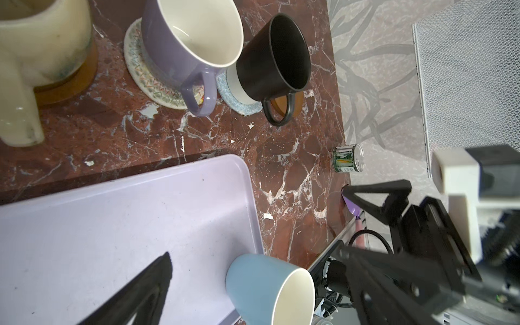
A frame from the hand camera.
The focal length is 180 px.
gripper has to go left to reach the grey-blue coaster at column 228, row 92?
yep
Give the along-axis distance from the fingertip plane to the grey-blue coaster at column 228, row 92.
about 23.9 centimetres
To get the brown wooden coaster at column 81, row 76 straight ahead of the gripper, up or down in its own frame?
up
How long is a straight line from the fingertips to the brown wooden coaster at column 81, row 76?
about 21.7 centimetres
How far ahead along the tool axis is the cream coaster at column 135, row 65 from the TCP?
about 16.3 centimetres
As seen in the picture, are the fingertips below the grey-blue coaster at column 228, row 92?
yep
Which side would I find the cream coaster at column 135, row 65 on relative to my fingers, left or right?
left
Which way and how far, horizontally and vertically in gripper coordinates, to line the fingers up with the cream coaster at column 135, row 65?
13.7 centimetres to the left, 8.6 centimetres up
